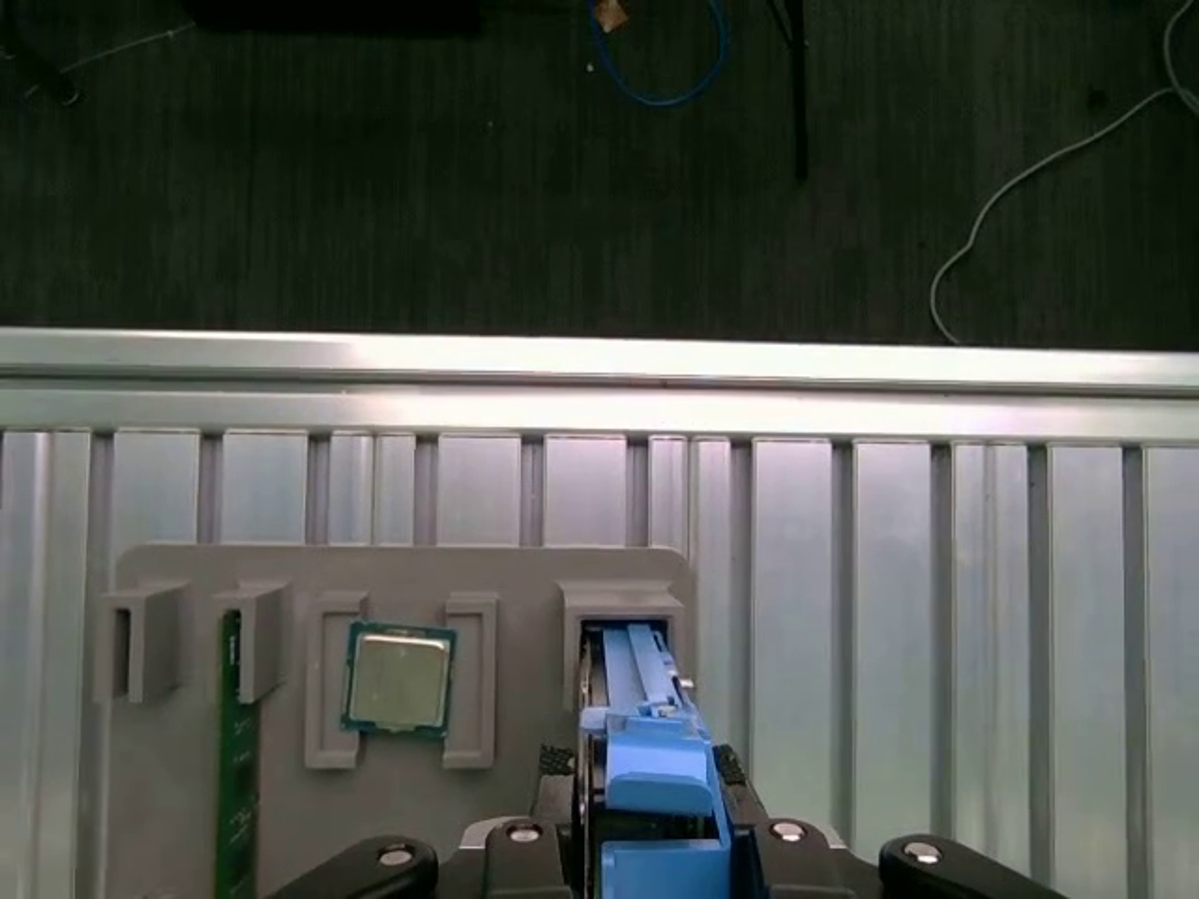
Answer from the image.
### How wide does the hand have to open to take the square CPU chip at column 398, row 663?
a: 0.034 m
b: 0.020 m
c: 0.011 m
a

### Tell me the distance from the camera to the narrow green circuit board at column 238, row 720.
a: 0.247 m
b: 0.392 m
a

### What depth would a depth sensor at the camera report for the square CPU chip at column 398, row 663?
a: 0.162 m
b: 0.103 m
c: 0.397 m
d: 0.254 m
d

